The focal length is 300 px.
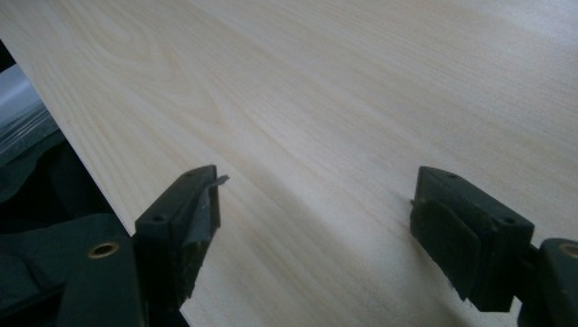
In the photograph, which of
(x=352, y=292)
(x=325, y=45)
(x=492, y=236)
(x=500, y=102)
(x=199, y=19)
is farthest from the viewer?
(x=199, y=19)

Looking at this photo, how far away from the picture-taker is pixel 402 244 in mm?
109

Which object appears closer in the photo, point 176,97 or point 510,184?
point 510,184

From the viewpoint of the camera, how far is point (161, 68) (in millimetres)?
175

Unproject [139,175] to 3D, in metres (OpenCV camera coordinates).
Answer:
(-0.073, 0.006, 0.144)

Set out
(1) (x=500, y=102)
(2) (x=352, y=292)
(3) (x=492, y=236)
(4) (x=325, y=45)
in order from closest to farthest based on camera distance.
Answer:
(3) (x=492, y=236)
(2) (x=352, y=292)
(1) (x=500, y=102)
(4) (x=325, y=45)

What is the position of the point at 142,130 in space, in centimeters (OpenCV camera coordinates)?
(-7.8, -1.8, 15.7)

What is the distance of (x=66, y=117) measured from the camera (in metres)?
0.173

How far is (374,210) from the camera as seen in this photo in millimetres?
116

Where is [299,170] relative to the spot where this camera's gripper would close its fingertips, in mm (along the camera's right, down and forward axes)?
(-4, -3, 17)

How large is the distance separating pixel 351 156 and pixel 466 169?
4.5 centimetres

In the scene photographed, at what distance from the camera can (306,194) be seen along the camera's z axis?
125mm

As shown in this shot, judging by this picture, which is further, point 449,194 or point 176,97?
point 176,97

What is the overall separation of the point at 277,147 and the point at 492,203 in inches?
3.48

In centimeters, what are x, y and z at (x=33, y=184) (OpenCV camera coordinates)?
(-22.9, 1.9, 26.4)

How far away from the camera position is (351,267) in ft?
0.357

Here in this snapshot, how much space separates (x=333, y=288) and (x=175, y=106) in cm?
12.1

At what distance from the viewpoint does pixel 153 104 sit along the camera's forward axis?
164 millimetres

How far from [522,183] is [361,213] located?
61 millimetres

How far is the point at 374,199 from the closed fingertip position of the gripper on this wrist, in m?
0.027

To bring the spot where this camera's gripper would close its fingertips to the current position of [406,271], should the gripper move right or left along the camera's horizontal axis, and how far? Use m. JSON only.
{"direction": "right", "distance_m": 0.033}

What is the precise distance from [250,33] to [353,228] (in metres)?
0.127

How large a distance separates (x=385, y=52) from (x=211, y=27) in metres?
0.106

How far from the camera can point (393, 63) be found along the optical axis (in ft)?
0.476

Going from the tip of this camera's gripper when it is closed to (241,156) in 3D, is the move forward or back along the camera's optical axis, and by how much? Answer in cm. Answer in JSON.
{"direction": "forward", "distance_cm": 2.6}

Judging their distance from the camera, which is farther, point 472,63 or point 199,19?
point 199,19

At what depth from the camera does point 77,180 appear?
26.0 cm
